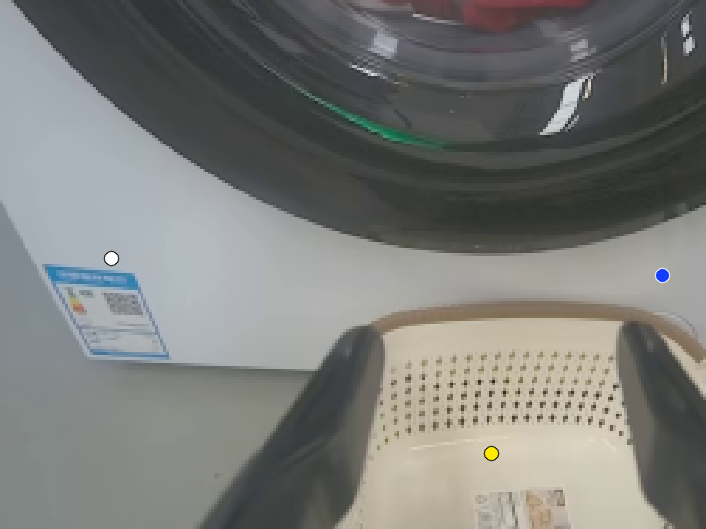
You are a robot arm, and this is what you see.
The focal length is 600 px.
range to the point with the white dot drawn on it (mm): 491
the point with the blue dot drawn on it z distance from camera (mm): 416
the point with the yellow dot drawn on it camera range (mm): 509
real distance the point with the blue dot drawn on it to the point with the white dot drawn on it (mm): 410
